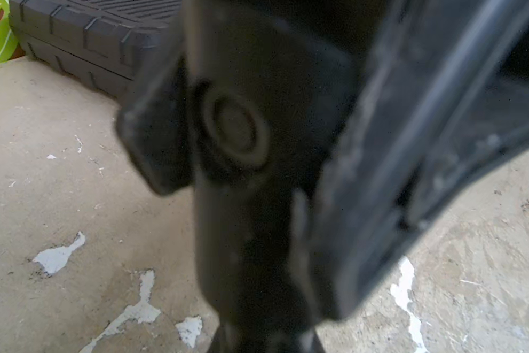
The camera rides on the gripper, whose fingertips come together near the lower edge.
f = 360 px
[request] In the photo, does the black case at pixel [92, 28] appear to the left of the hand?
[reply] Yes.
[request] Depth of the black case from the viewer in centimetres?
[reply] 36 cm.
